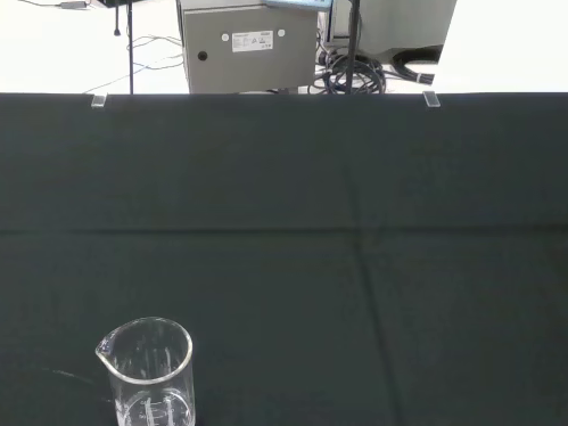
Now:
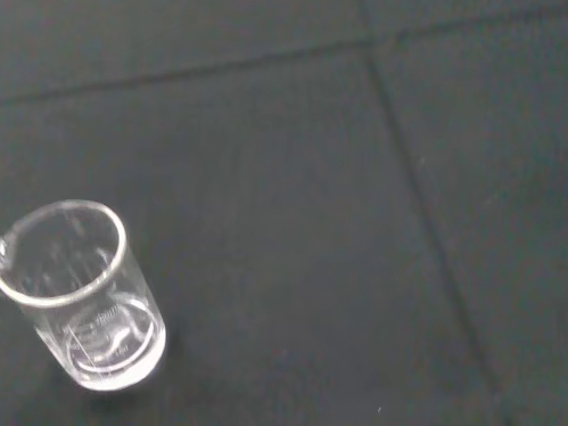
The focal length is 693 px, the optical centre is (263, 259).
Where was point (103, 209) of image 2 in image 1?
[176, 324]
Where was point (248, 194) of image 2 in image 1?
[262, 327]
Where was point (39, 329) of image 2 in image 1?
[116, 400]
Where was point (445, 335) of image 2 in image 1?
out of view
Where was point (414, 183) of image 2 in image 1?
[382, 337]
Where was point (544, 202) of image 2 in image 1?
[470, 364]
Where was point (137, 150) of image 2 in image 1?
[182, 283]
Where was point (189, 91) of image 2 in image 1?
[224, 245]
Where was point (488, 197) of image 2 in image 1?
[433, 355]
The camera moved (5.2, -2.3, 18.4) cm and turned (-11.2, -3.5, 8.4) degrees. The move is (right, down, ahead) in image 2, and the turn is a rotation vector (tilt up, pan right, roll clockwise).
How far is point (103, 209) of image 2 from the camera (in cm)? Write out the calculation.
Same point in image 1: (176, 324)
Lens distortion: small
Corrected for the turn = (176, 324) rotated by (11.2, 3.5, -8.4) degrees = (219, 197)
Disparity in x = 219 - 103 = 116 px
Pixels from centre = 219 - 263 = -44 px
Depth = (focal length * move right - pixels from centre * move ahead) / disparity = (693 * 5.2 - (-44) * 18.4) / 116 = (3603.6 - (-809.6)) / 116 = 4413.2 / 116 = 38.0 cm
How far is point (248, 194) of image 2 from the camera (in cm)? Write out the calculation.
Same point in image 1: (262, 327)
Lens distortion: small
Corrected for the turn = (262, 327) rotated by (11.2, 3.5, -8.4) degrees = (304, 188)
Disparity in x = 304 - 248 = 56 px
Pixels from centre = 304 - 263 = 41 px
Depth = (focal length * move right - pixels from centre * move ahead) / disparity = (693 * 5.2 - 41 * 18.4) / 56 = (3603.6 - 754.4) / 56 = 2849.2 / 56 = 50.9 cm
